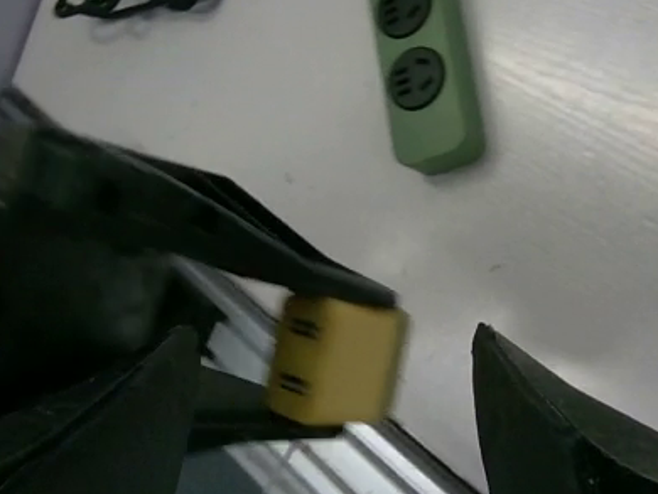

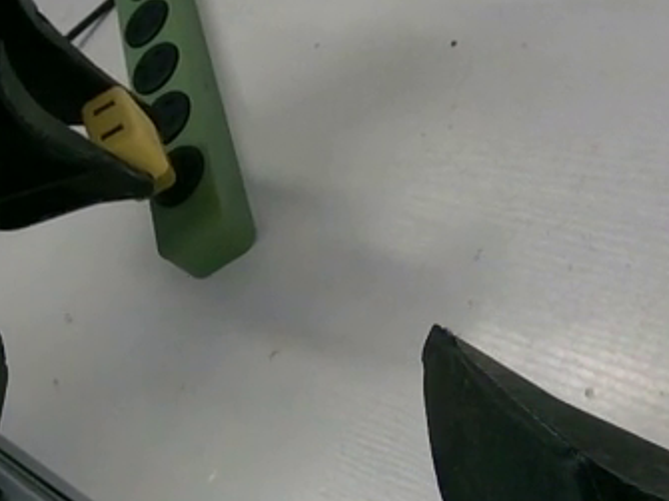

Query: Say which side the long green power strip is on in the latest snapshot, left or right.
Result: left
